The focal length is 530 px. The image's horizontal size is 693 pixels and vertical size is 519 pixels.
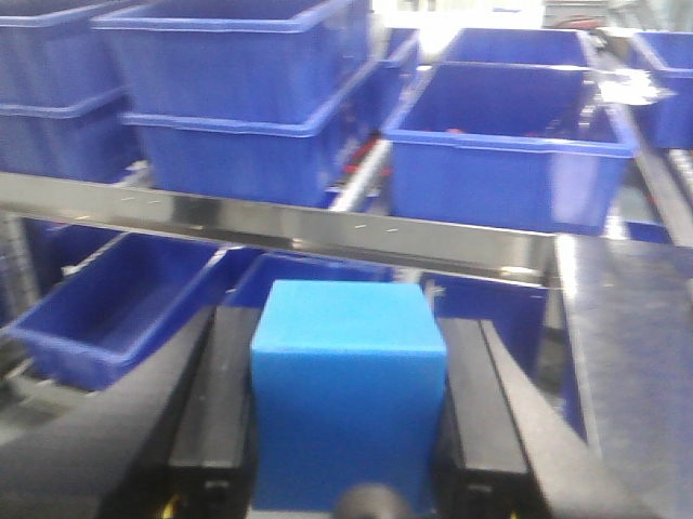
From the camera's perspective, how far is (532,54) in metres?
1.543

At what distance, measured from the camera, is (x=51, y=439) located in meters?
0.068

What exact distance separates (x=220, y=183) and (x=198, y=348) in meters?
0.880

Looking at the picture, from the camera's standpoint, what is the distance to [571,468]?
7.3 cm

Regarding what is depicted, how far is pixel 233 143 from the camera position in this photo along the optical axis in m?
0.900

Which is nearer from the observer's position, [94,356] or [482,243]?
[482,243]

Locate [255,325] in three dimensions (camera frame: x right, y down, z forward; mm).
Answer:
(-16, 18, 106)

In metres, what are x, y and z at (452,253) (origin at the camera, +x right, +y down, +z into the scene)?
(0.196, 0.028, 0.892)

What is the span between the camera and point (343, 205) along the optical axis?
929 millimetres

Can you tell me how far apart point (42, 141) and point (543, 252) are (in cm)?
83.7

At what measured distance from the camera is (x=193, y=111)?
89.4 centimetres

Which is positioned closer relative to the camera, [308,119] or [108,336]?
[308,119]

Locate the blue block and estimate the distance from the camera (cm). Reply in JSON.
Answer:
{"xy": [349, 390], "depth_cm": 9.6}

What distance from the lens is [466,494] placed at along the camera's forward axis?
0.079m

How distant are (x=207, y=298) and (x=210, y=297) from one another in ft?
0.046

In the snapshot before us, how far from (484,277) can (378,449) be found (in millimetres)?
737

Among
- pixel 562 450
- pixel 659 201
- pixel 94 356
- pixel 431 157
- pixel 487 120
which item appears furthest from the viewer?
pixel 487 120

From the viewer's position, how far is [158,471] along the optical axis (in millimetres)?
76
